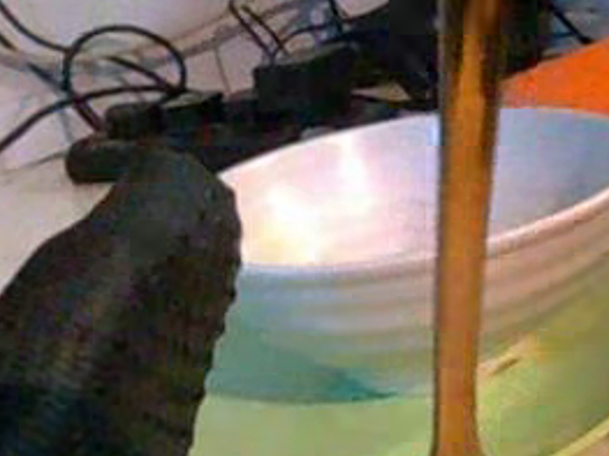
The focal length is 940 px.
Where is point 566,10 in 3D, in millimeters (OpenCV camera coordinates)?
(206, -173, 706)

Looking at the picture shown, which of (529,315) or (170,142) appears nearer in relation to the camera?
(529,315)

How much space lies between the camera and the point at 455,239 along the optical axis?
9.6 centimetres

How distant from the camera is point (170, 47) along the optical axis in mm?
785

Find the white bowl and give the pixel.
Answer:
(415, 225)

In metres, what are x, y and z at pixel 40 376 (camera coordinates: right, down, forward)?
(-0.018, 0.010, 0.071)

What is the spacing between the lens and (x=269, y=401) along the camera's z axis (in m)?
0.322

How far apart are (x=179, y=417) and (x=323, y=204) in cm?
27.1

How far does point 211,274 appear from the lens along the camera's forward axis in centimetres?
9.4

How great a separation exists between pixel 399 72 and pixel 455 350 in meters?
0.583

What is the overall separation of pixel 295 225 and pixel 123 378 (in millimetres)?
274

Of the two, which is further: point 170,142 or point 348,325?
point 170,142

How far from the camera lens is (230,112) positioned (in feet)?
2.124

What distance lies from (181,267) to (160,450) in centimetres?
1.6

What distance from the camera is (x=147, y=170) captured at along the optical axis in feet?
0.321

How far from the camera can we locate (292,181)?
356 mm

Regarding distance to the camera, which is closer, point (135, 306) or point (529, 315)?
point (135, 306)

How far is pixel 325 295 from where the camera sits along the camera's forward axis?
0.853ft
